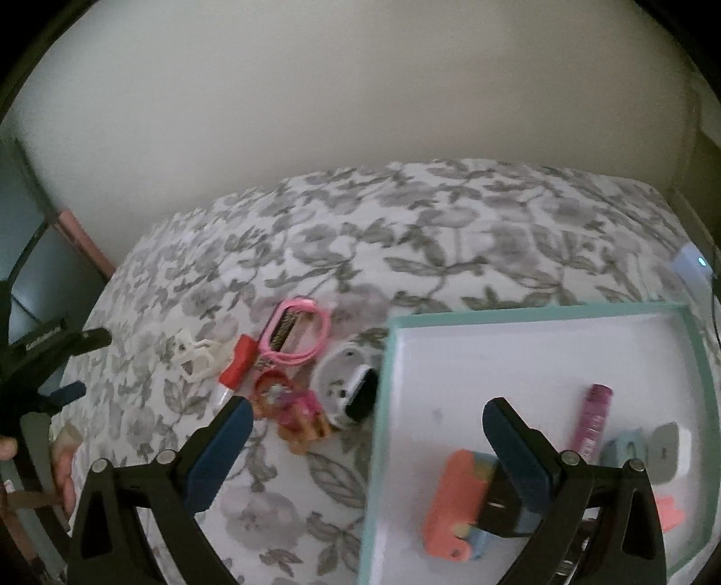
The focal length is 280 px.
1. From the teal-rimmed white tray at column 532, row 313, how far is the red-capped tube at column 237, row 362? Give it in mm.
Around 247 millimetres
2. Say the depth of the teal-rimmed white tray at column 532, row 313. Give it in mm.
Around 174 millimetres
3. Is the pale wall at column 316, row 90 further back in the scene than the white round case at column 347, row 389? Write 1 for yes and 0 for no.
1
4. Report the point-to-point distance between the white round case at column 347, row 389 and point column 401, row 371. Give it in mm.
Around 47 millimetres
5. How far is the red-capped tube at column 237, row 362 from me, looking through this camera? Give it in mm.
Around 230 millimetres
6. I need to know which of point column 505, row 262 and the orange-pink toy at column 293, row 407 is farther from the camera.
Point column 505, row 262
